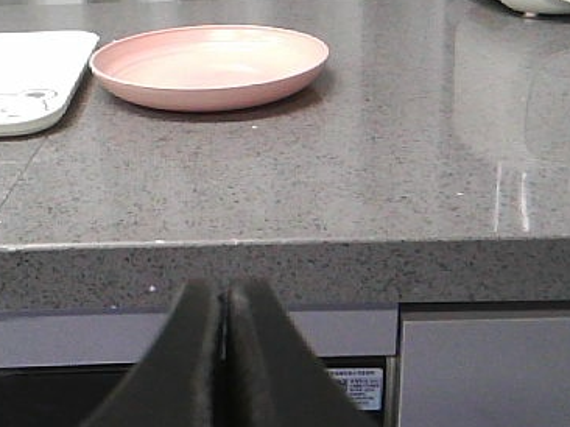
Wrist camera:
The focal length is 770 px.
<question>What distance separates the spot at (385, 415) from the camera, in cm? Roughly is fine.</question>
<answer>48 cm</answer>
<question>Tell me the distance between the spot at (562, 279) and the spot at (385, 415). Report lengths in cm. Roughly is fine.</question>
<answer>13 cm</answer>
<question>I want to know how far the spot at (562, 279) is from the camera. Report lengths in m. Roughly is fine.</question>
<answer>0.42 m</answer>
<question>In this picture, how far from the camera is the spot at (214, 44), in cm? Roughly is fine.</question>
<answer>70 cm</answer>
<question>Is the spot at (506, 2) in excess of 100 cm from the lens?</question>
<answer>nope</answer>
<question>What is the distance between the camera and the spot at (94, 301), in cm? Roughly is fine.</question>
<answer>41 cm</answer>
